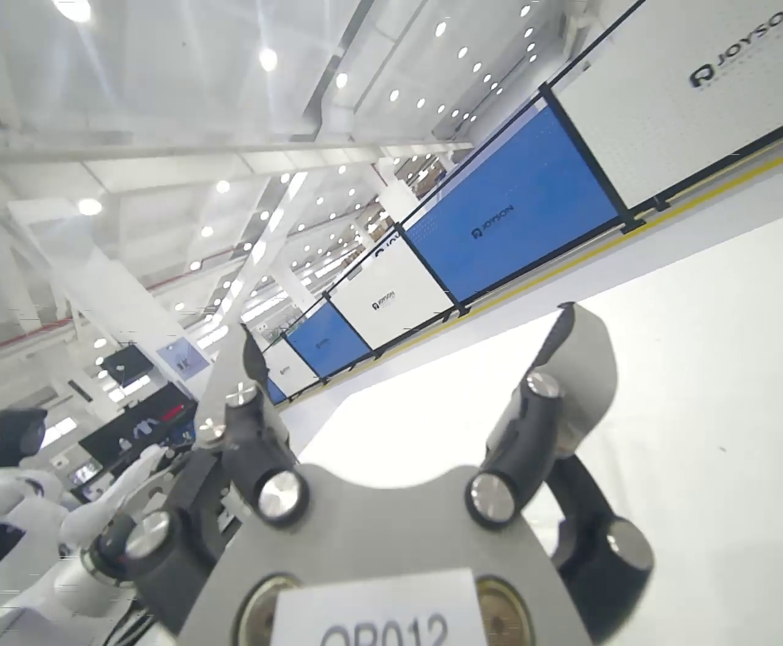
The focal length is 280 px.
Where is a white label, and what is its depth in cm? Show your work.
Position in the image: (417, 608)
Endpoints: (276, 607), (479, 607)
Size in the image = 479 - 276 = 203 px
Actual size ~ 3.1 cm
Distance from the camera = focal length * actual size / size in the image = 280 * 3.1 / 203 = 4.3 cm
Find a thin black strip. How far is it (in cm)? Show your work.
Position in the image: (555, 106)
Endpoints: (539, 88), (635, 228)
Size in the image = sqrt((635 - 539)**2 + (228 - 88)**2) = 170 px
Actual size ~ 92.2 cm
Distance from the camera = focal length * actual size / size in the image = 280 * 92.2 / 170 = 151.9 cm
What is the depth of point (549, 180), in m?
1.673
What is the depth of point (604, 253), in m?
1.726
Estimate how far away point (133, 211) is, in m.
3.632
